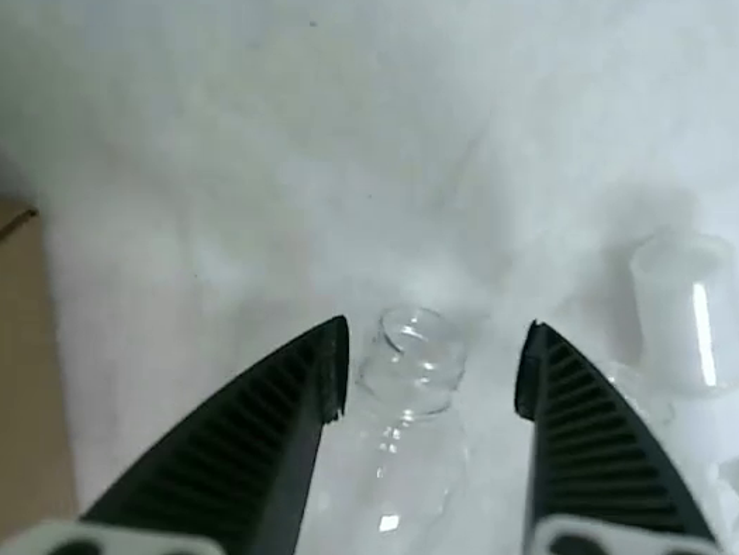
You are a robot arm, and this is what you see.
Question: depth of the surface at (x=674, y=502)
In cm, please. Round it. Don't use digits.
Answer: Nine centimetres

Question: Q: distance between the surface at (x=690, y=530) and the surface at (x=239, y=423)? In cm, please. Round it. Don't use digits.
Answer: Seven centimetres

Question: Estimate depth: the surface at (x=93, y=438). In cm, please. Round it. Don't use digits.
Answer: Seventeen centimetres

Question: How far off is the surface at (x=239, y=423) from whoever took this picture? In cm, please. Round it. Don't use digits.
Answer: Ten centimetres

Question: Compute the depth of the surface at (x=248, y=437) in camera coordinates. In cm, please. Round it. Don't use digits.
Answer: Ten centimetres

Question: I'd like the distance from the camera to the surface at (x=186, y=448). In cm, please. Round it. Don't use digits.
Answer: Ten centimetres

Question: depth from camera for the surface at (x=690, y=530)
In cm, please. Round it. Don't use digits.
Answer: Eight centimetres

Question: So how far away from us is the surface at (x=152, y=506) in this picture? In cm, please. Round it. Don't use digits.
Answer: Nine centimetres

